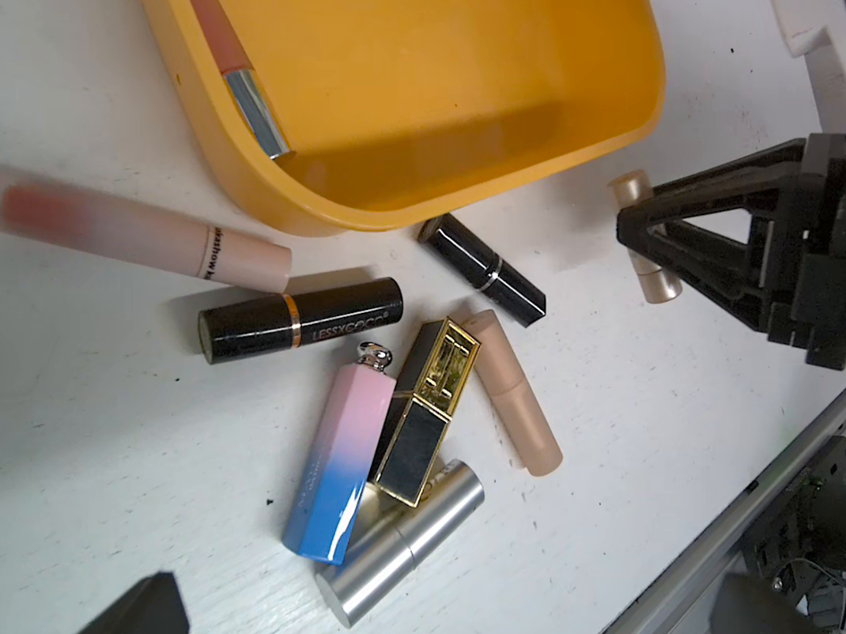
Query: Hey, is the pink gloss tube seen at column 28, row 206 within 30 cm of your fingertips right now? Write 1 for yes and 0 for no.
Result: 1
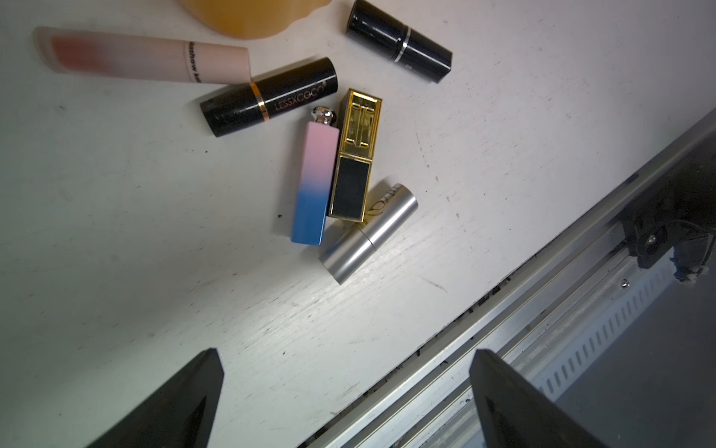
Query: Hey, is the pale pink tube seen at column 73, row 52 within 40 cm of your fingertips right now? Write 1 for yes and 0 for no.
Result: 1
